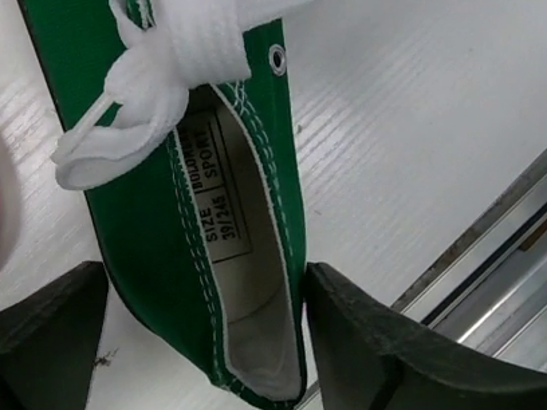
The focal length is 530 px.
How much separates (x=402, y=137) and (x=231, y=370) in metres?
0.116

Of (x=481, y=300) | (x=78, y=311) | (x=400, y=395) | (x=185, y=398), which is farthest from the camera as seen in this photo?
(x=481, y=300)

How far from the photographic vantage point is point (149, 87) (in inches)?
3.38

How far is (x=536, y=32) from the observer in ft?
0.691

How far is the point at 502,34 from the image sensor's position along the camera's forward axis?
207 millimetres

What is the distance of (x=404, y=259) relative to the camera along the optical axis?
21.3cm

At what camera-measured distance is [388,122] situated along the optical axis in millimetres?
202

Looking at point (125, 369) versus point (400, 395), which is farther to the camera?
point (125, 369)

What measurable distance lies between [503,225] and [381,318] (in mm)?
147

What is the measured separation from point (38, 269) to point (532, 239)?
200 mm

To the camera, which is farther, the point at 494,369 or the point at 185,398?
the point at 185,398

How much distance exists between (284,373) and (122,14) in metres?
0.092

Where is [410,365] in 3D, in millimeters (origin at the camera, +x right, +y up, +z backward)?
(19, -23, -76)

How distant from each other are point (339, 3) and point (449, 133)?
0.214ft

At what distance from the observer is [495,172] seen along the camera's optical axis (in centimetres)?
21.7

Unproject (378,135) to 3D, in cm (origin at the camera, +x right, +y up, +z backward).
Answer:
(3.9, 2.6, -20.2)

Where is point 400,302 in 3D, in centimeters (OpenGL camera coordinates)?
(5.1, -4.0, -22.0)

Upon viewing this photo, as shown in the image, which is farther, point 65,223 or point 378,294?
point 378,294

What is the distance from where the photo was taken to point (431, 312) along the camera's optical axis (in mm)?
225

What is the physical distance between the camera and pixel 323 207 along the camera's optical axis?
0.661 feet

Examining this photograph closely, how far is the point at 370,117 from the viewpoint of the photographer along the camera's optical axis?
7.87 inches

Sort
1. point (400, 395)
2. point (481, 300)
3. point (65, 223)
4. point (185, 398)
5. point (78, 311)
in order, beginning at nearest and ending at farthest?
1. point (400, 395)
2. point (78, 311)
3. point (65, 223)
4. point (185, 398)
5. point (481, 300)

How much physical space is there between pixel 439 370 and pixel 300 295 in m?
0.066
